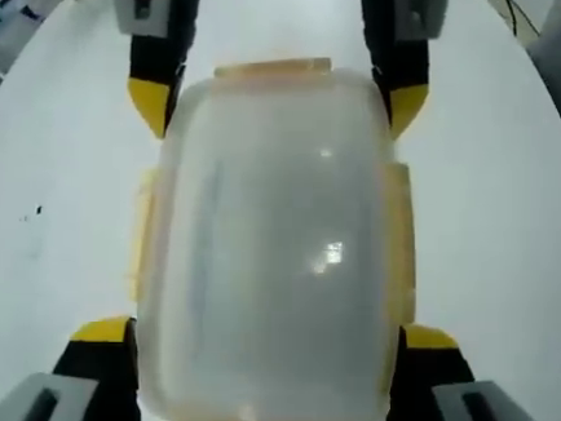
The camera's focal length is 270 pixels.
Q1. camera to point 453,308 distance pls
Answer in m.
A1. Seen from the camera, point 453,308 lies at a depth of 0.144 m.

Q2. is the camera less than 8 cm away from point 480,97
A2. No

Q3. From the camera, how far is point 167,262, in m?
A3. Seen from the camera, point 167,262 lies at a depth of 0.153 m.

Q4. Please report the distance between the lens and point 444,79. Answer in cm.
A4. The range from the camera to point 444,79 is 19.1 cm.

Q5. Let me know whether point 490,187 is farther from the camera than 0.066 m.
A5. Yes

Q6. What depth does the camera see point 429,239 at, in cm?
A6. From the viewpoint of this photo, point 429,239 is 15.9 cm away.

